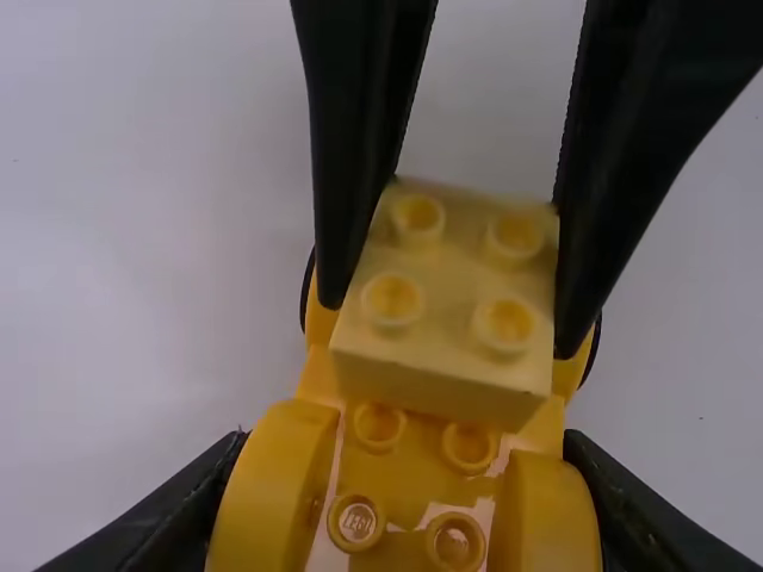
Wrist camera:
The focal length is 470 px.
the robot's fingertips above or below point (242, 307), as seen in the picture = below
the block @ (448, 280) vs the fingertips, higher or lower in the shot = higher
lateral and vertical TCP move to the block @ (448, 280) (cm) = right: 0.9 / up: 4.0
